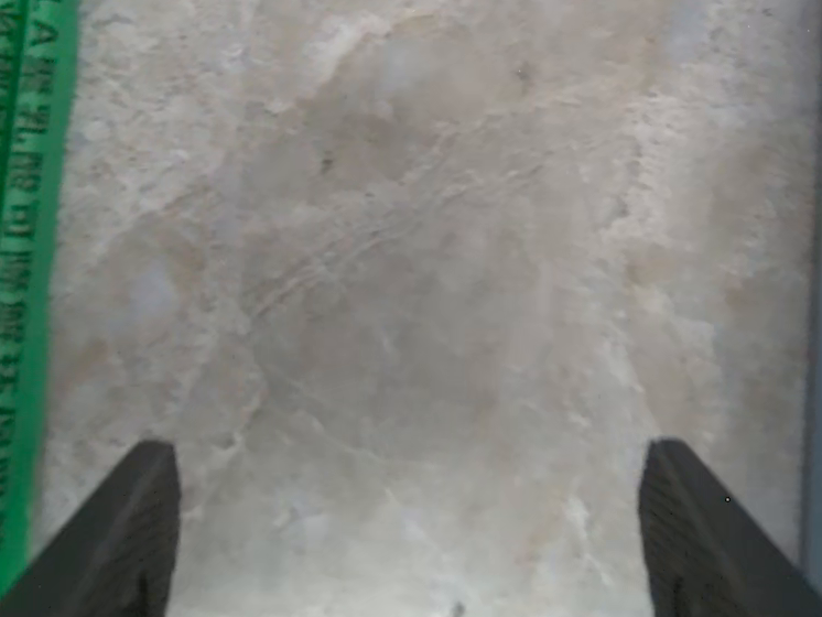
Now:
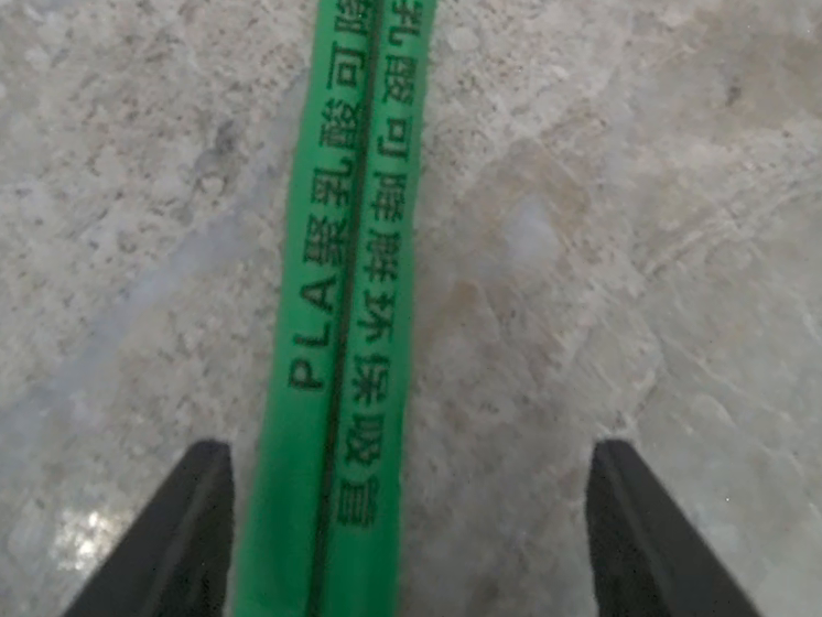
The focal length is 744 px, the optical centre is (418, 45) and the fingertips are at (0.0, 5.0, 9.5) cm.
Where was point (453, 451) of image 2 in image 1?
[83, 483]
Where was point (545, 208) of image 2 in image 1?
[168, 269]
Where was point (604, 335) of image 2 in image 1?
[217, 370]
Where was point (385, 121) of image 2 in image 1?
[9, 208]
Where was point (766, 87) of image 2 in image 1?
[353, 158]
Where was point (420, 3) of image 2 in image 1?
[46, 106]
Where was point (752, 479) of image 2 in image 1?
[340, 476]
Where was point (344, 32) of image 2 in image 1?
out of view
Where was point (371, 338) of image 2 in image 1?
out of view
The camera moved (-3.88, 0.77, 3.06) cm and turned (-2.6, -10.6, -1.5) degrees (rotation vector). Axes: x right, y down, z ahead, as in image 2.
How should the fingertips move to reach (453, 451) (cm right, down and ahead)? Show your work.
Match in image 1: (83, 483)
Lens distortion: small
Without the rotation = (83, 483) rotated by (2.6, 10.6, 1.5) degrees = (234, 407)
Parallax in x = 234 - 453 = -219 px
Pixels from centre = 234 - 418 = -184 px
Depth = (focal length * move right - pixels from centre * move ahead) / parallax = (744 * (-3.88) - (-184) * 3.06) / (-219) = (-2886.72 - (-563.04)) / (-219) = -2323.68 / (-219) = 10.6 cm
Right of the camera ≈ 0.5 cm
Down from the camera ≈ 5.4 cm
From the fingertips = (right, down, depth) - fingertips = (0.5, 5.4, 10.6) - (0.0, 5.0, 9.5) = (0.5, 0.4, 1.1) cm
Between the fingers? maybe
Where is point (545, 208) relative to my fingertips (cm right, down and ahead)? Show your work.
Match in image 1: (168, 269)
Lens distortion: small
Without the rotation = (168, 269) rotated by (2.6, 10.6, 1.5) degrees = (311, 219)
Parallax in x = 311 - 545 = -234 px
Pixels from centre = 311 - 418 = -107 px
Depth = (focal length * move right - pixels from centre * move ahead) / parallax = (744 * (-3.88) - (-107) * 3.06) / (-234) = (-2886.72 - (-327.42)) / (-234) = -2559.3 / (-234) = 10.9 cm
Right of the camera ≈ 1.9 cm
Down from the camera ≈ 2.2 cm
From the fingertips = (right, down, depth) - fingertips = (1.9, 2.2, 10.9) - (0.0, 5.0, 9.5) = (1.9, -2.8, 1.4) cm
Between the fingers? no
